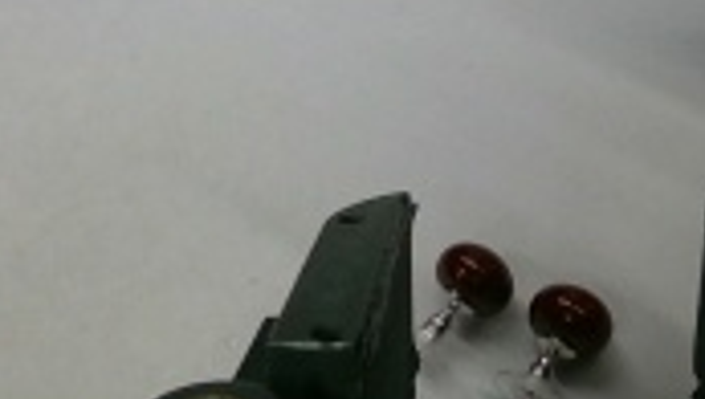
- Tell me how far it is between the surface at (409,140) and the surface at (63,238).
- 2.3 inches
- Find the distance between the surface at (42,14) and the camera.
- 7.2 inches
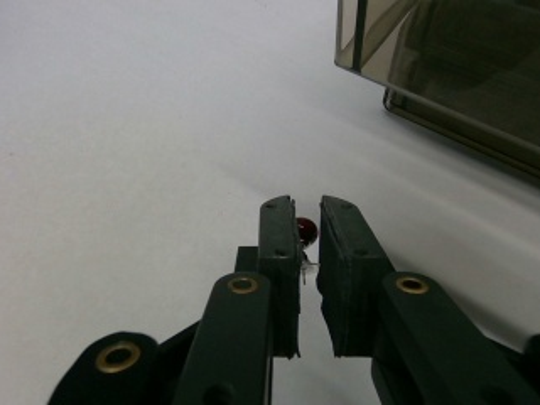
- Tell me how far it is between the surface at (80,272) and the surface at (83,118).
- 3.6 inches
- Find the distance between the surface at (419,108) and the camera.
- 6.8 inches
